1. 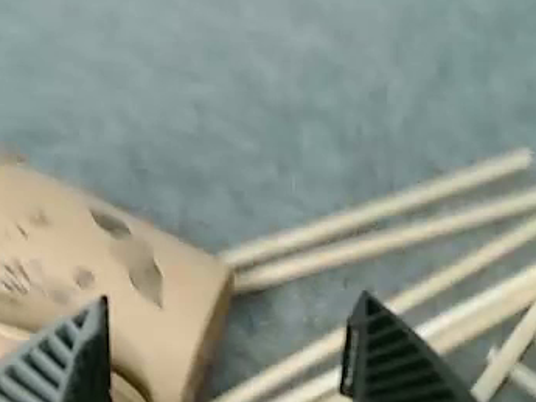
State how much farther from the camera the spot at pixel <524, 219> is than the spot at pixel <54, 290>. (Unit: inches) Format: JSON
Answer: {"estimate_in": 3.2}
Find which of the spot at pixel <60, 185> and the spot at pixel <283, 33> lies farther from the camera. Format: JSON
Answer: {"estimate": "spot at pixel <283, 33>"}
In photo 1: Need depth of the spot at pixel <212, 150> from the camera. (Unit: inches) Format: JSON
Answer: {"estimate_in": 12.3}
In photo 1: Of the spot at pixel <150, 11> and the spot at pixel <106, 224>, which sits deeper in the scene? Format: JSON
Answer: {"estimate": "spot at pixel <150, 11>"}
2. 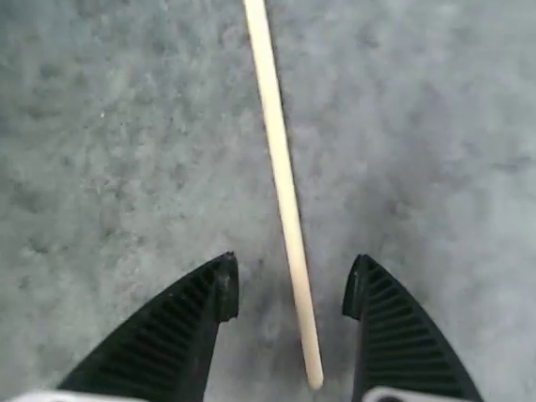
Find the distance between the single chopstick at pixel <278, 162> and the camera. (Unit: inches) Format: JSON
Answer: {"estimate_in": 5.4}
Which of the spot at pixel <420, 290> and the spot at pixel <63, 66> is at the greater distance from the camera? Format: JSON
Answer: {"estimate": "spot at pixel <420, 290>"}
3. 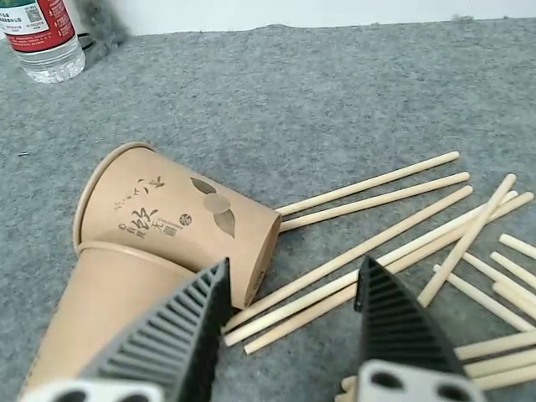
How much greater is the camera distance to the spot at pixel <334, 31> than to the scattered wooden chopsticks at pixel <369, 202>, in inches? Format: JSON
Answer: {"estimate_in": 5.9}
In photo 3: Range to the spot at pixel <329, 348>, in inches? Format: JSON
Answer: {"estimate_in": 7.3}
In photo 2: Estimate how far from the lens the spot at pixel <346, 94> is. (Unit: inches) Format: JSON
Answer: {"estimate_in": 5.4}
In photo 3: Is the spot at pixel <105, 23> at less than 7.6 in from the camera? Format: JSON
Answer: {"estimate": false}
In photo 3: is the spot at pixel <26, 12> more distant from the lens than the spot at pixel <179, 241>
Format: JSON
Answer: {"estimate": true}
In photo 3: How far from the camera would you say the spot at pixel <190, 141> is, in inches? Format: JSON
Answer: {"estimate_in": 11.8}
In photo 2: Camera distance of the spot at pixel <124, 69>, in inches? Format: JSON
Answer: {"estimate_in": 4.9}
